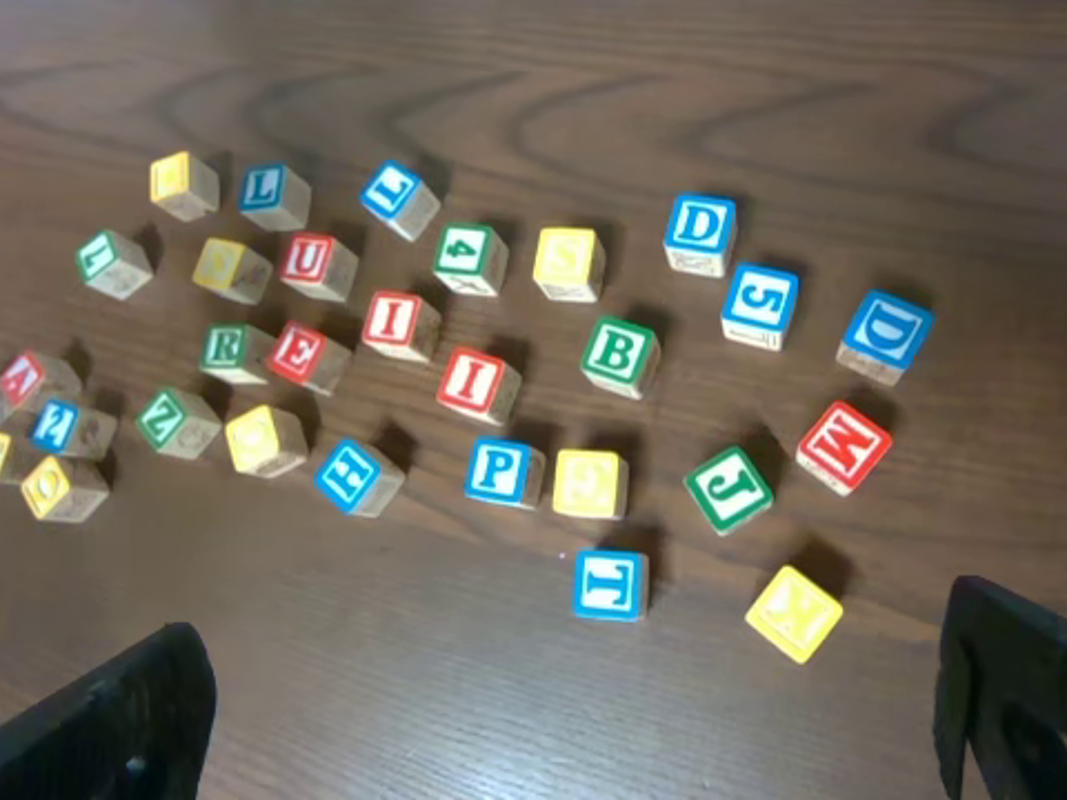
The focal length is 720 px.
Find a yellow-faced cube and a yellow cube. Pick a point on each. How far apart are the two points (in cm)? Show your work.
Yellow-faced cube: pixel (570, 263), depth ≈ 37.6 cm
Yellow cube: pixel (590, 474), depth ≈ 34.6 cm
Difference in the image plane ≈ 10.7 cm
Depth difference = 37.6 − 34.6 = 3.0 cm
Total distance = √(difference in the image plane² + depth difference²) = √(10.7² + 3.0²) = 11.1 cm
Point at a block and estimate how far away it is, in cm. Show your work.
Location: (848, 443)
Opposite edges: (818, 478), (864, 419)
Size in pixels = √((864 − 818)² + (478 − 419)²) = 75 px
True size ≈ 3.3 cm
Distance from the camera = focal length × true size ÷ size in pixels = 720 × 3.3 ÷ 75 = 31.7 cm
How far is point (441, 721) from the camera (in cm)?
36.8
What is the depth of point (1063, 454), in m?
0.320
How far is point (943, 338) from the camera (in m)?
0.345
